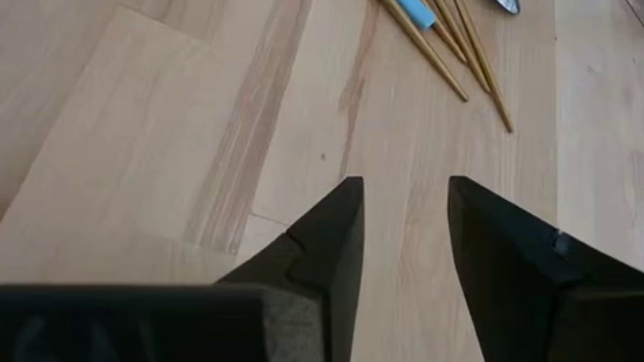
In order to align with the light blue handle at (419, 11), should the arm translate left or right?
right
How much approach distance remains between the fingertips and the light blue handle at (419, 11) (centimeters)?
22.5
